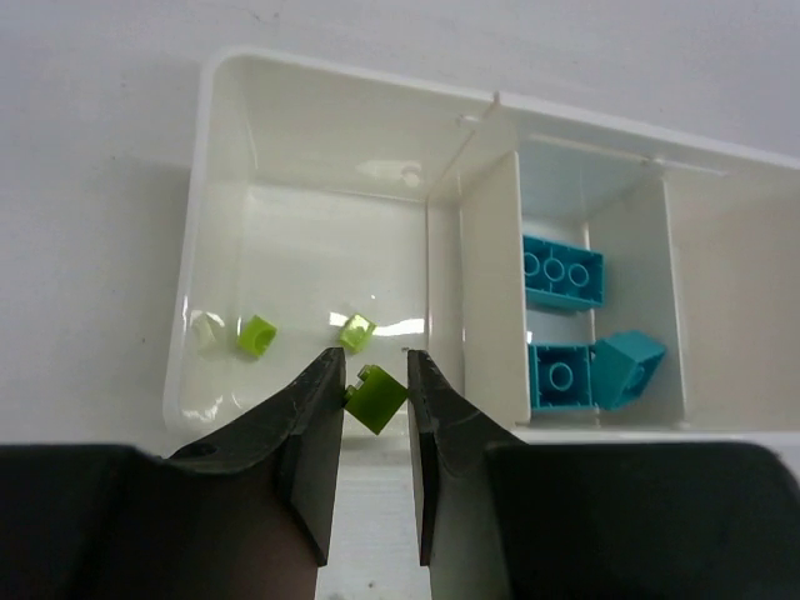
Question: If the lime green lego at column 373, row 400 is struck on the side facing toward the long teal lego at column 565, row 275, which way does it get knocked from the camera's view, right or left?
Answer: left

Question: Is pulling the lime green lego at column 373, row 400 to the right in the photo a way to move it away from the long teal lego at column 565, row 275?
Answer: no

